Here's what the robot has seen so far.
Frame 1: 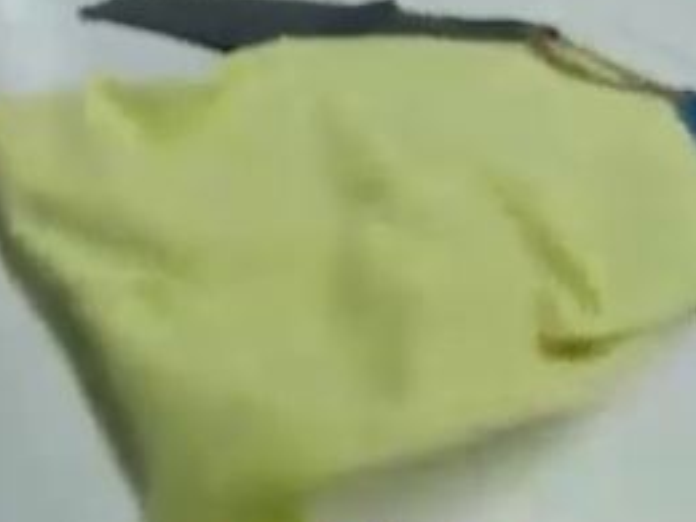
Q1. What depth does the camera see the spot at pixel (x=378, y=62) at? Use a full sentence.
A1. The z-distance from the camera to the spot at pixel (x=378, y=62) is 35.2 cm.

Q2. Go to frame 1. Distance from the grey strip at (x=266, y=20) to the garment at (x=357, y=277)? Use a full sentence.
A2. Going straight from the garment at (x=357, y=277) to the grey strip at (x=266, y=20) covers 32.1 cm.

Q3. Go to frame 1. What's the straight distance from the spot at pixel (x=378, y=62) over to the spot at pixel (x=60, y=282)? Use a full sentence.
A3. The Euclidean distance from the spot at pixel (x=378, y=62) to the spot at pixel (x=60, y=282) measures 24.2 cm.

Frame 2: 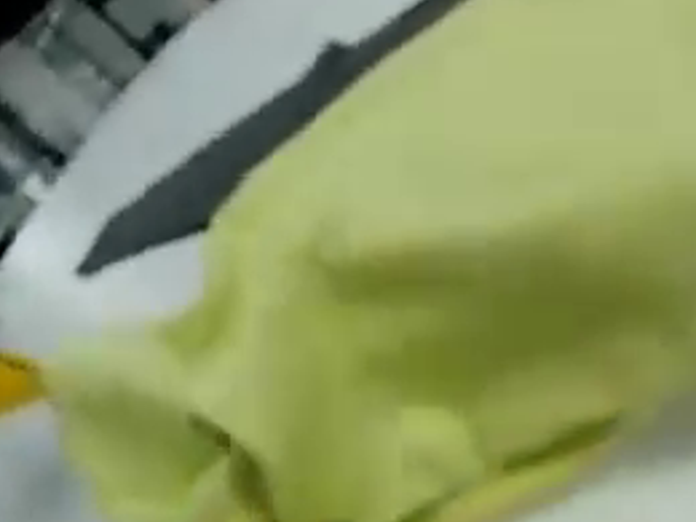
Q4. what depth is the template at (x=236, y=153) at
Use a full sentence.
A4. In this image, the depth of the template at (x=236, y=153) is roughly 39.2 cm.

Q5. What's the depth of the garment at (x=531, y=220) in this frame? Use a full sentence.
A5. Relative to the camera, the garment at (x=531, y=220) sits at a depth of 15.5 cm.

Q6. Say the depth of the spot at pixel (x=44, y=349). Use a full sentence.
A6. Relative to the camera, the spot at pixel (x=44, y=349) sits at a depth of 45.7 cm.

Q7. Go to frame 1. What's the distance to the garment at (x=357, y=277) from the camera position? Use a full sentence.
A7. From where the picture was taken, the garment at (x=357, y=277) is about 20.8 cm away.

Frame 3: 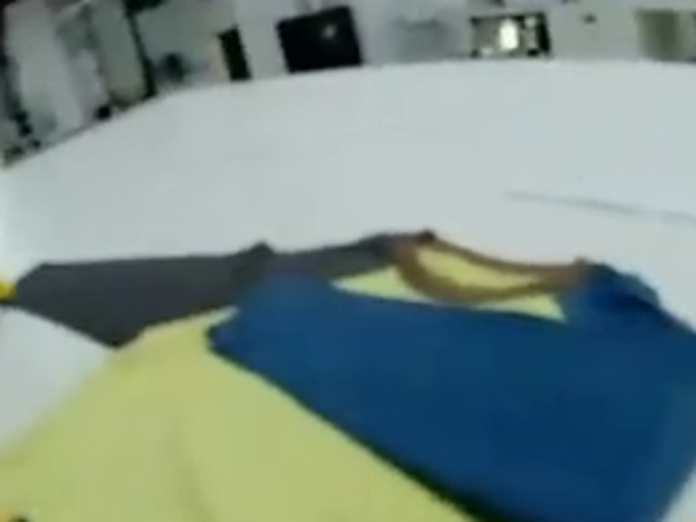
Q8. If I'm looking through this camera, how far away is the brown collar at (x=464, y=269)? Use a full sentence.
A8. The brown collar at (x=464, y=269) has a depth from the camera of 37.3 cm.

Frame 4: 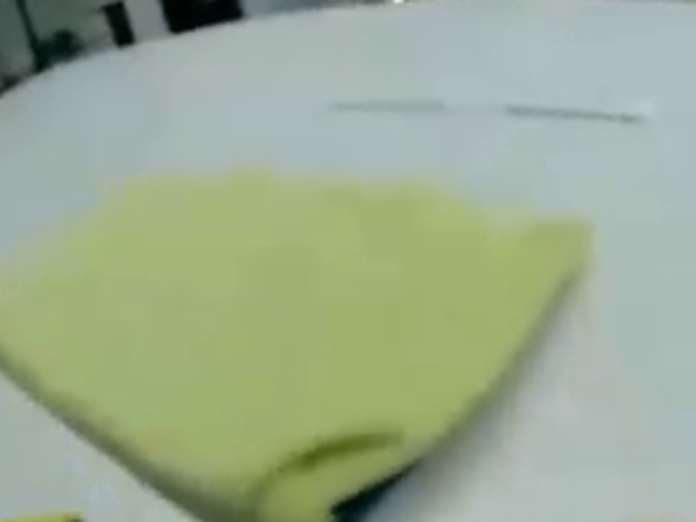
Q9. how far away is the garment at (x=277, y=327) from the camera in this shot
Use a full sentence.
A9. The photo places the garment at (x=277, y=327) at a depth of 25.7 cm.

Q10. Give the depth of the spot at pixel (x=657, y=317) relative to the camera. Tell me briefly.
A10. The spot at pixel (x=657, y=317) sits 21.6 cm from the camera.

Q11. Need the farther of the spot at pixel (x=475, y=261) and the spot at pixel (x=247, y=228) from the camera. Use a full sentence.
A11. Seen from the camera, of the spot at pixel (x=475, y=261) and the spot at pixel (x=247, y=228) the further one is the spot at pixel (x=247, y=228).

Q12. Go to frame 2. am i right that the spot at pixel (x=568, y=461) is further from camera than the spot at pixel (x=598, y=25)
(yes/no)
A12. no

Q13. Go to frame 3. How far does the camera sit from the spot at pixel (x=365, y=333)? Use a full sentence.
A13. Relative to the camera, the spot at pixel (x=365, y=333) sits at a depth of 32.9 cm.

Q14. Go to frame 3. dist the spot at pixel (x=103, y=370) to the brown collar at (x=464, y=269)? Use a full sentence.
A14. Taking depth into account, the spot at pixel (x=103, y=370) and the brown collar at (x=464, y=269) are 25.4 cm apart.

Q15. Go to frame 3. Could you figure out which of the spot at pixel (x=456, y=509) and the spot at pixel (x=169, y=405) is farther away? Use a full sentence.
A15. Given the spot at pixel (x=456, y=509) and the spot at pixel (x=169, y=405), the farther one from the lens is the spot at pixel (x=169, y=405).

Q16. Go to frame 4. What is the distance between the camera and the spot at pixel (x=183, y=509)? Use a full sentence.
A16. The spot at pixel (x=183, y=509) lies at roughly 18.3 cm from the camera.

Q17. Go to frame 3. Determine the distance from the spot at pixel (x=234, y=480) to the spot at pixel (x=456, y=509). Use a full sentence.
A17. Going straight from the spot at pixel (x=234, y=480) to the spot at pixel (x=456, y=509) covers 10.6 cm.

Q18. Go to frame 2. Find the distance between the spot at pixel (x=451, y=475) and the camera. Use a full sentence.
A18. Relative to the camera, the spot at pixel (x=451, y=475) sits at a depth of 12.4 cm.

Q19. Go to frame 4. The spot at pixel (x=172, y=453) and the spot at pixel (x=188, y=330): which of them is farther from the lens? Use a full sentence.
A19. Of the spot at pixel (x=172, y=453) and the spot at pixel (x=188, y=330), the camera is farther from the spot at pixel (x=188, y=330).

